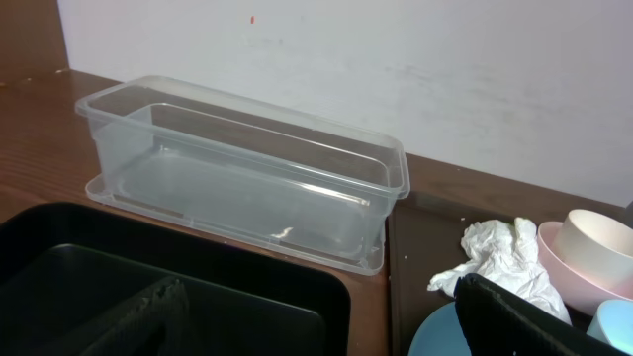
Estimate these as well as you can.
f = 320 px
how much do we shift the wrist sideways to center the fingers on the bowl at (591, 243)
[a] 267 mm to the left
[b] 267 mm to the right
Answer: [b] 267 mm to the right
remaining TCP advance to the bowl at (591, 243)?
[a] 325 mm
[b] 182 mm
[c] 102 mm
[d] 57 mm
Answer: [b] 182 mm
how far forward along the tool axis is the black tray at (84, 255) relative to the finger tips
[a] 74 mm
[b] 149 mm
[c] 298 mm
[d] 37 mm
Answer: [b] 149 mm
Lateral offset, tool tip to the black tray?
[a] 205 mm to the left
[b] 205 mm to the right
Answer: [a] 205 mm to the left
